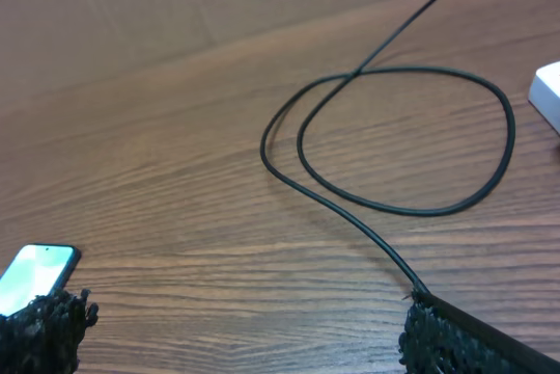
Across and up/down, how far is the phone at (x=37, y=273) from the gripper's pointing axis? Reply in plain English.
To center the phone at (x=37, y=273) on the tool axis, the gripper moves 19.2 cm left and 12.7 cm down.
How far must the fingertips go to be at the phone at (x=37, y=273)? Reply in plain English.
The gap from the gripper tips to the phone at (x=37, y=273) is around 28.5 cm.
